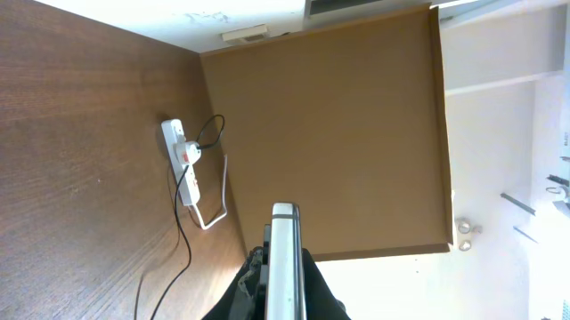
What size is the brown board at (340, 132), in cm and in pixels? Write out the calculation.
Real span ≈ 83.0 cm
Edge pixels: (318, 30), (367, 256)
Span in pixels = √((367 − 318)² + (256 − 30)²) = 231 px
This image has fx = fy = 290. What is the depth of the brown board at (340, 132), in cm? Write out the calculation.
Distance = focal length × real span / span in pixels = 290 × 83.0 / 231 = 104.2 cm
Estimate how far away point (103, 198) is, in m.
0.433
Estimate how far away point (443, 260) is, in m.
2.891
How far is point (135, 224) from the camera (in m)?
0.499
